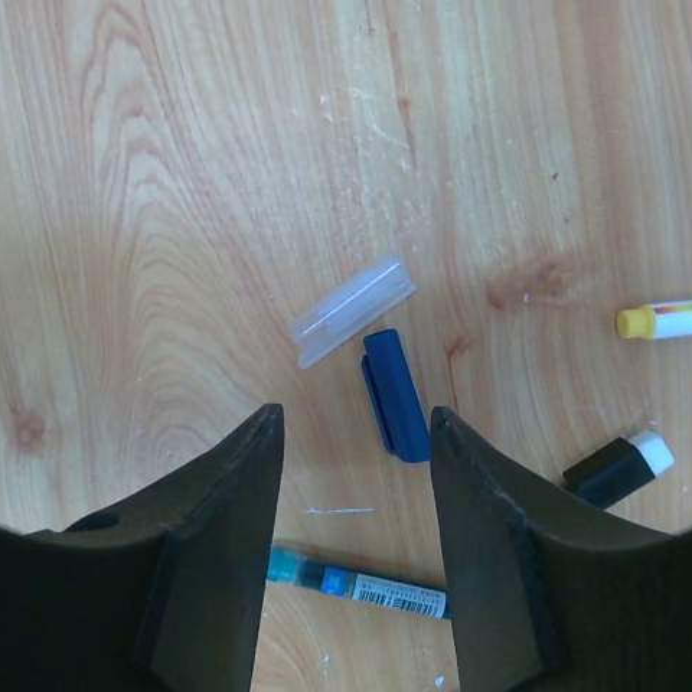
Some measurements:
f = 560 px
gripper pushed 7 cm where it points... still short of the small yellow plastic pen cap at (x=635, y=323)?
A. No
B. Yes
A
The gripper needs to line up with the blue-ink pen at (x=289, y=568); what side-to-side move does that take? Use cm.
1.7 cm left
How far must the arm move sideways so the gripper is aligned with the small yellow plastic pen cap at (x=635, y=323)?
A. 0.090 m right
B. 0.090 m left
A
